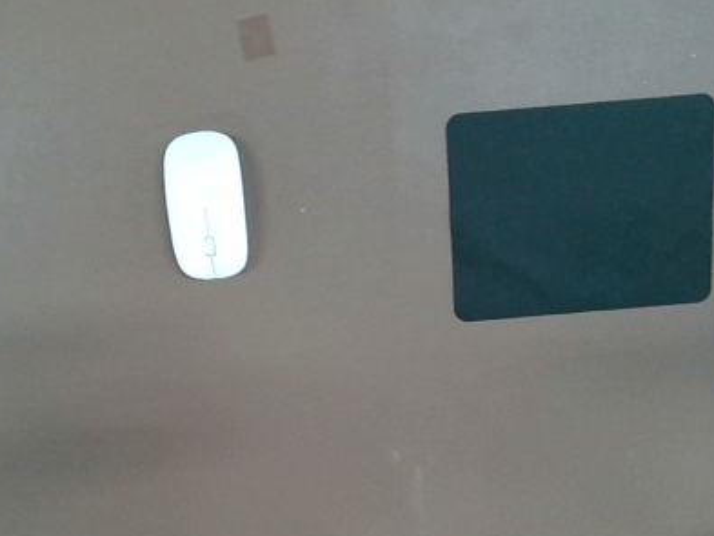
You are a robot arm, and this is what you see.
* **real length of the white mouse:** 0.112 meters.
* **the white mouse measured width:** 0.059 meters.
